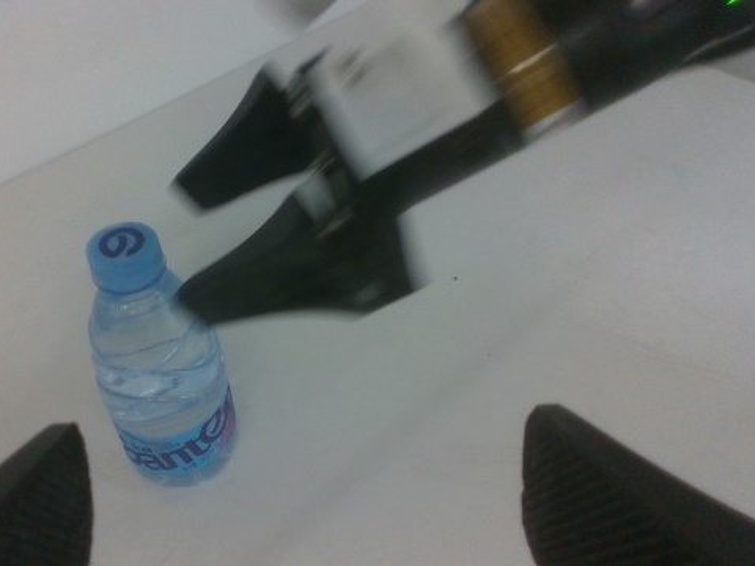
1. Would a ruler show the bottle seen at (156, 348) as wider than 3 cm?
Yes
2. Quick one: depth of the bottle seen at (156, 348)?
30.9 cm
